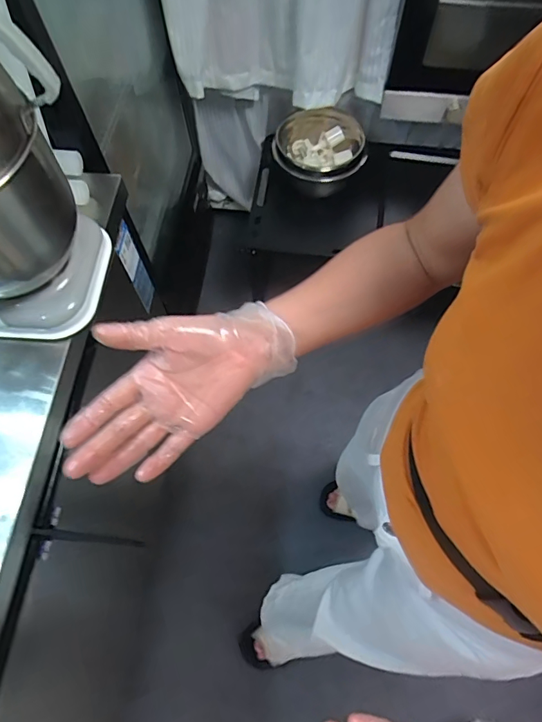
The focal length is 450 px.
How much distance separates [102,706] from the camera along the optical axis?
3.764 ft

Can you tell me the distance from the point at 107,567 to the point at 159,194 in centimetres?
111.3

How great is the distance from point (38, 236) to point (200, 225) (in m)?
1.248

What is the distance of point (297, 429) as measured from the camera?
4.710 feet

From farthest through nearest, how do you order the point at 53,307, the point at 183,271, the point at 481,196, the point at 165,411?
the point at 183,271, the point at 53,307, the point at 165,411, the point at 481,196

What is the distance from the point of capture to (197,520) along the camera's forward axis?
1.331 m

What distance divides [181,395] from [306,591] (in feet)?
3.040

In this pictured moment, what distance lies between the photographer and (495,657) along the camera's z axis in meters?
0.468

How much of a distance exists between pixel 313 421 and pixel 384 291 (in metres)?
1.070

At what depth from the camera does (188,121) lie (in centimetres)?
136.5

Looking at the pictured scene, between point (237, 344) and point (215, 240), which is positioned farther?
point (215, 240)

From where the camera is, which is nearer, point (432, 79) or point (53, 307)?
point (53, 307)

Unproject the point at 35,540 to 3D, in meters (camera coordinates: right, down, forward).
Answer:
(-0.333, 0.254, 0.635)

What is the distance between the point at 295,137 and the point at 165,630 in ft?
4.767

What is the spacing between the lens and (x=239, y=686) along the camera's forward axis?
118.9 cm

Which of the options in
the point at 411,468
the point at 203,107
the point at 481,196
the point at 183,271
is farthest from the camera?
the point at 183,271

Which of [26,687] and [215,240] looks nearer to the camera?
[26,687]

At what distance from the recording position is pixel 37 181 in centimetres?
52.0

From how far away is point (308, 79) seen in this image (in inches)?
43.40

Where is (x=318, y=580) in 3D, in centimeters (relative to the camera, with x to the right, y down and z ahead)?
(11.4, 53.2, 108.4)

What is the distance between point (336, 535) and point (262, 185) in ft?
3.609

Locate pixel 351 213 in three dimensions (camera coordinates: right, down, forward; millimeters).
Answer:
(243, -447, 1357)

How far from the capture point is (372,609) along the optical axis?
67.1 centimetres
